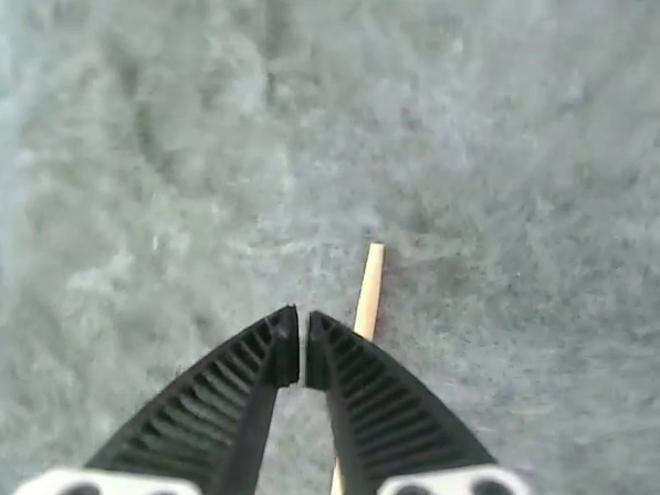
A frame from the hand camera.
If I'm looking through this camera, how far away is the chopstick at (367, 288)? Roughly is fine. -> approximately 6 in
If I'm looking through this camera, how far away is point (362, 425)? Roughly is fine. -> approximately 4 in
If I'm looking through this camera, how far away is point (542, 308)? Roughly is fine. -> approximately 6 in
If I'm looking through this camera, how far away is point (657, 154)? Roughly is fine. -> approximately 5 in
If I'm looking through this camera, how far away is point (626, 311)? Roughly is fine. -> approximately 5 in
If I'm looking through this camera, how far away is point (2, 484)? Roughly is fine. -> approximately 7 in
